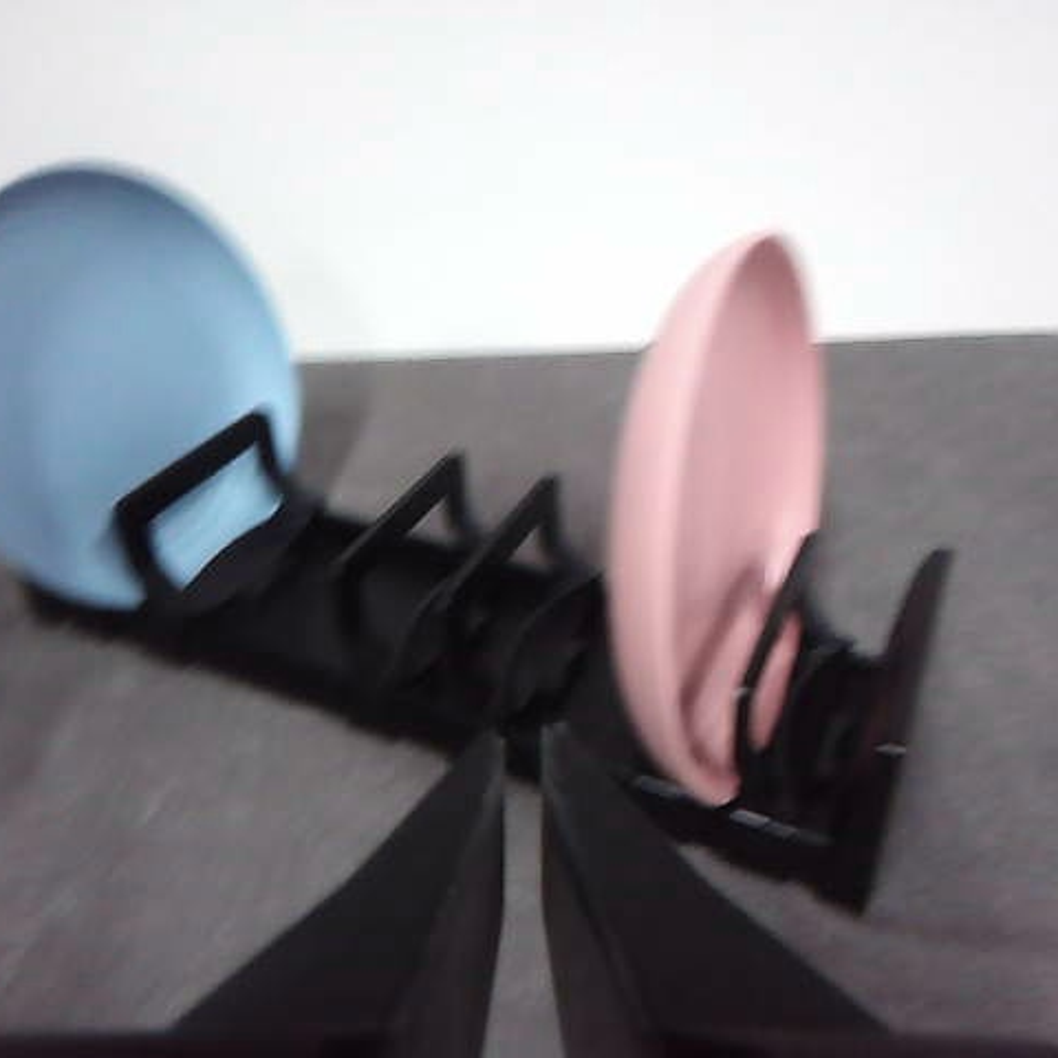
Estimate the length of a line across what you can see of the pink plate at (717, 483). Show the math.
True size ≈ 18.4 cm
Opposite edges: (689, 790), (739, 243)
Size in pixels = √((739 - 689)² + (790 - 243)²) = 549 px
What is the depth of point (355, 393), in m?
0.695
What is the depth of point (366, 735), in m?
0.426
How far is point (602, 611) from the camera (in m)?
0.473
